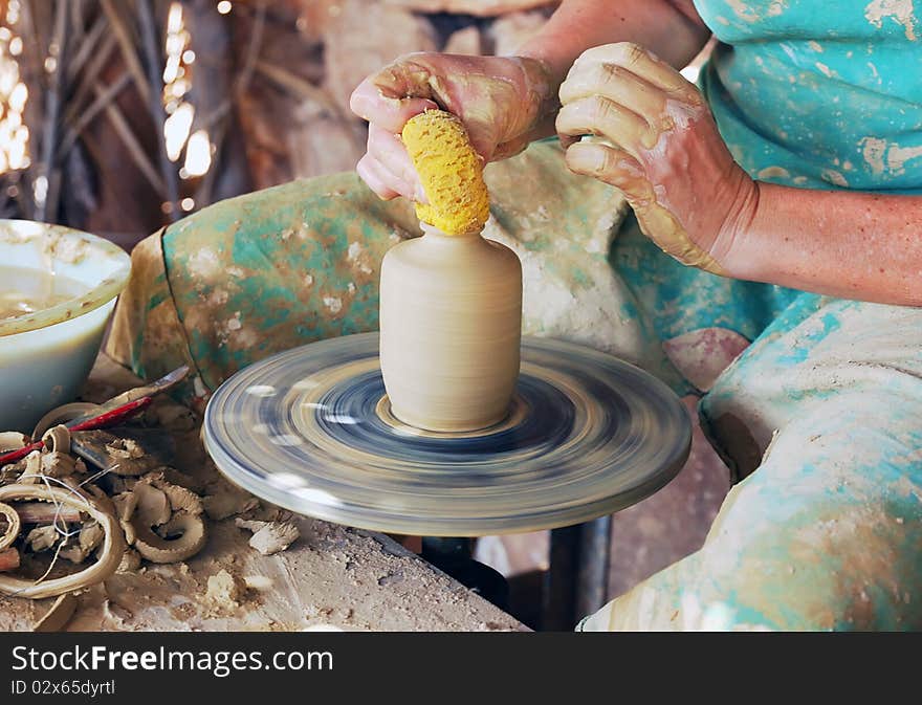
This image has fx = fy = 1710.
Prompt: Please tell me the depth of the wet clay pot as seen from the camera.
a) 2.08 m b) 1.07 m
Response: b

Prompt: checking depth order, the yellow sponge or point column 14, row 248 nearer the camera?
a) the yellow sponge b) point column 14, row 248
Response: a

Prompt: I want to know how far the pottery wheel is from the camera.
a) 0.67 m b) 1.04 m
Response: b

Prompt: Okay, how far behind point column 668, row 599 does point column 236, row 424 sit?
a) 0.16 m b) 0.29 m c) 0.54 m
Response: a

